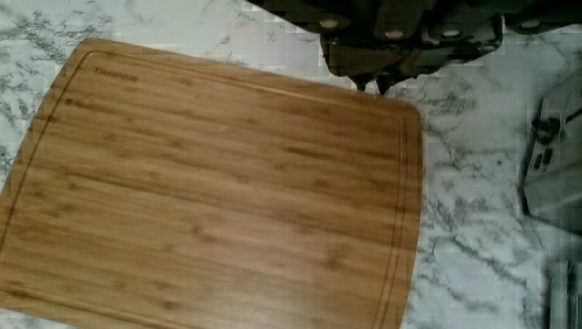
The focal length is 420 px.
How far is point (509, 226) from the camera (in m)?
0.450
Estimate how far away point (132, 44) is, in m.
0.505
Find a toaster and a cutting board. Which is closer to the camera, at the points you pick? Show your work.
Toaster: pixel (556, 170), depth ≈ 38.7 cm
Cutting board: pixel (206, 191), depth ≈ 43.6 cm
Comparison: 38.7 < 43.6
Answer: toaster
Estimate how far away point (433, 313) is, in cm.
42.3
